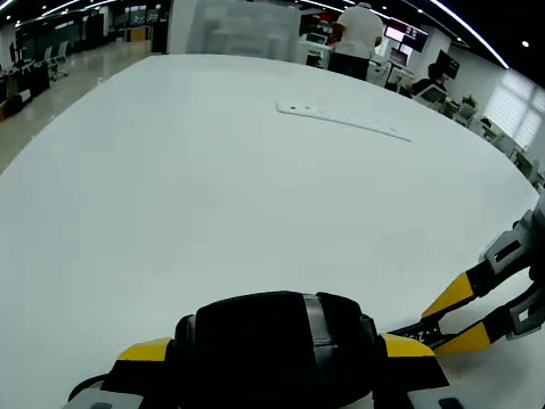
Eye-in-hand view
Need to know the nearer one: point (92, 273) or point (208, 115).
=> point (92, 273)
Need to know the nearer one: point (377, 178) or point (221, 172).
=> point (221, 172)
Need to know the nearer one: point (490, 234) or point (178, 88).
=> point (490, 234)
Give me the range from the camera to point (181, 190). In cm, please. Number only.
=> 21.4
